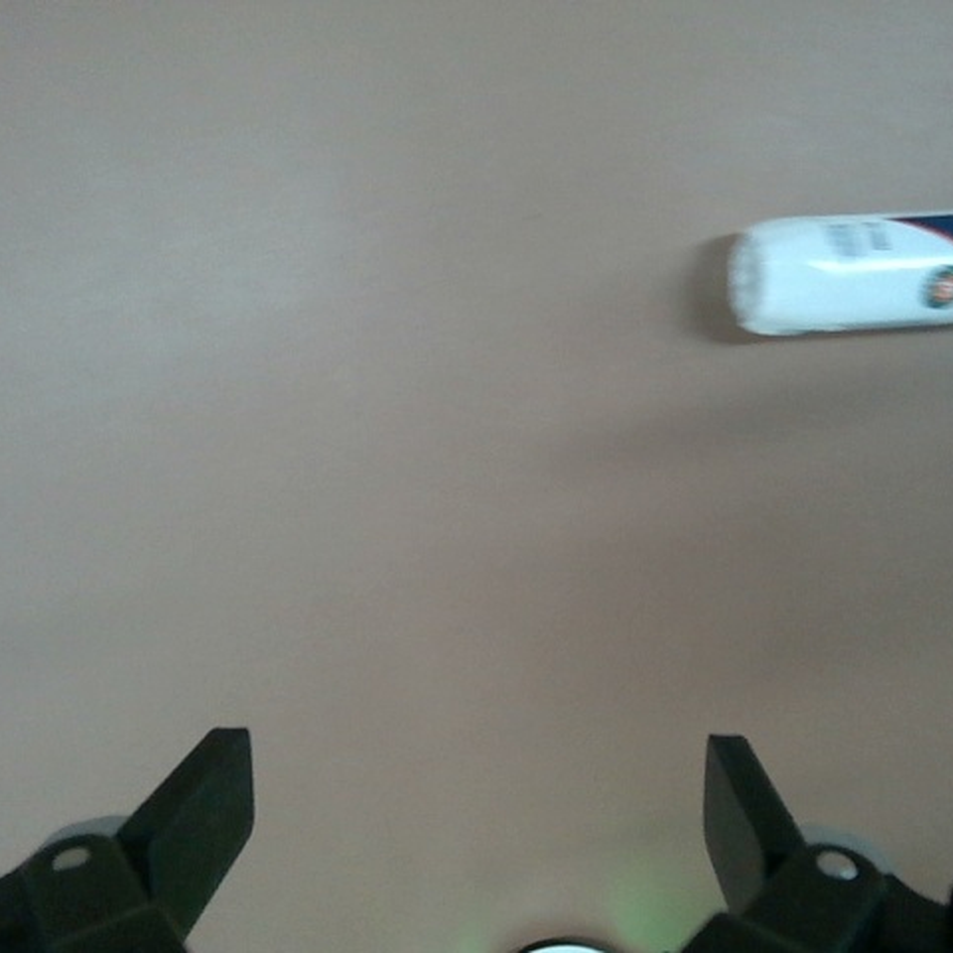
Query: Robot, how far up or down in your own frame do you need to shift to line up with the can? Measure in inches. No need to be exact. Use a full sentence.
Result: From the hand camera's perspective, the can is offset from the gripper centerline by 7 inches up.
Query: How far ahead of the fingertips, along the gripper's axis, is the can? Measure in inches. No need to be exact. Use a full sentence.
Result: Along the gripper's pointing direction, the can lies ahead of the fingertips by 13 inches.
Query: In this picture, the can is left of the gripper or right? Use a full sentence.
Result: To bring the tool in line with the can, nudge it right.
